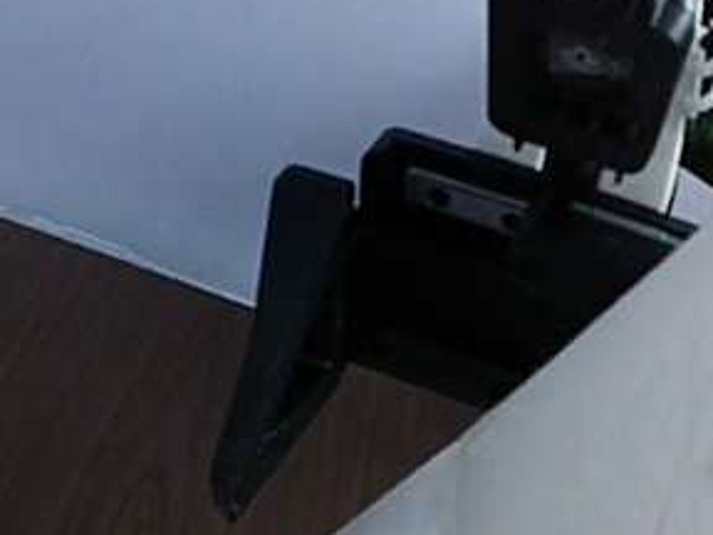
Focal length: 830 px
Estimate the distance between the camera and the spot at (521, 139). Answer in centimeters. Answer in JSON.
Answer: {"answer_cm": 17.5}
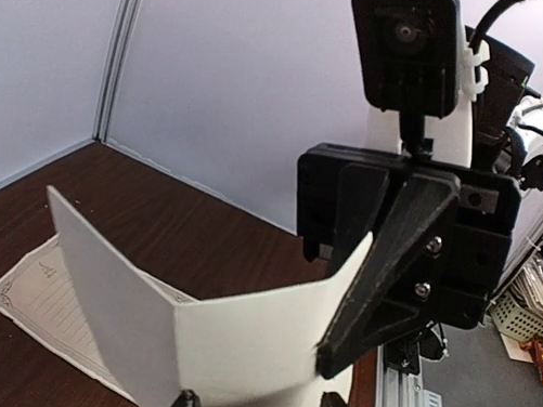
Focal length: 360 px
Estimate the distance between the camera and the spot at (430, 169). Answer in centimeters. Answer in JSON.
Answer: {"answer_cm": 14.0}
